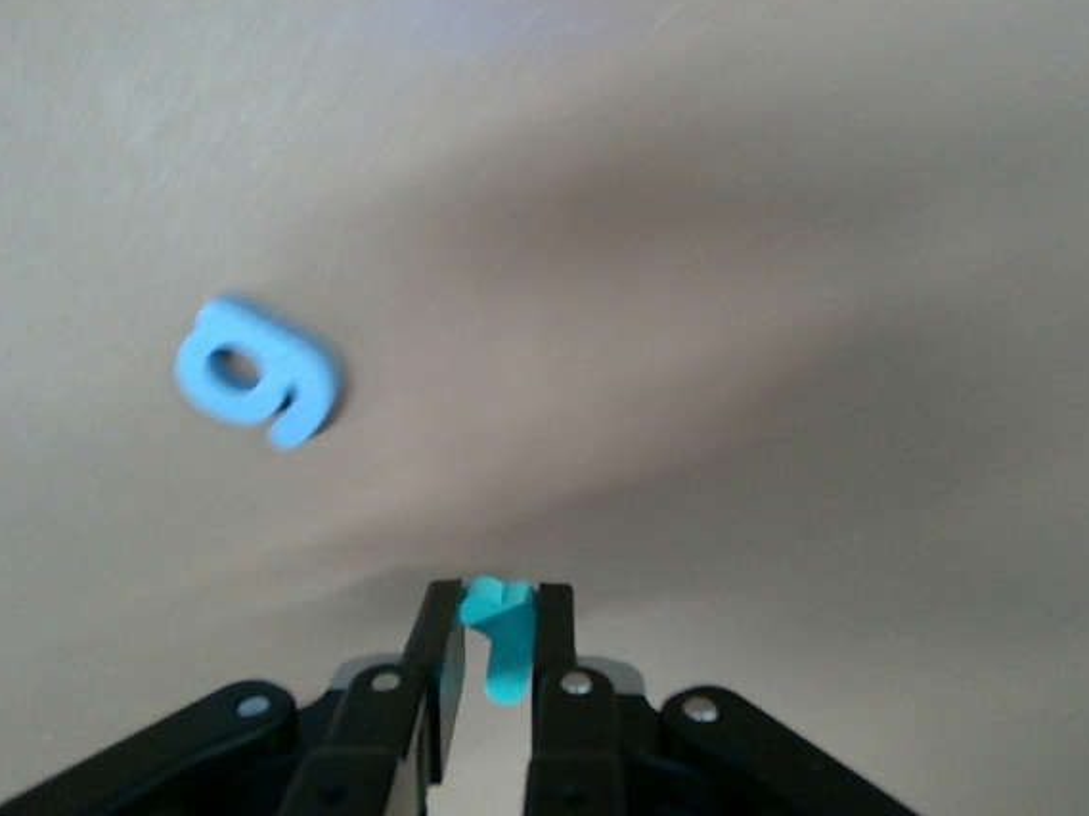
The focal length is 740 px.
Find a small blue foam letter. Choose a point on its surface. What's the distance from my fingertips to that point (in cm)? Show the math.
Where the fingertips would meet: pixel (503, 629), depth ≈ 16.4 cm
Small blue foam letter: pixel (293, 385), depth ≈ 15.9 cm
Forward = object depth − fingertip depth = 15.9 − 16.4 = -0.5 cm
Right of the fingertips ≈ -4.5 cm
Down from the fingertips ≈ -5.4 cm
Straight-line distance = √(forward² + right² + down²) = √((-0.5)² + (-4.5)² + (-5.4)²) = 7.0 cm
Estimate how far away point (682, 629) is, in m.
0.189
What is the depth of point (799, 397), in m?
0.172
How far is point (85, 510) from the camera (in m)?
0.172
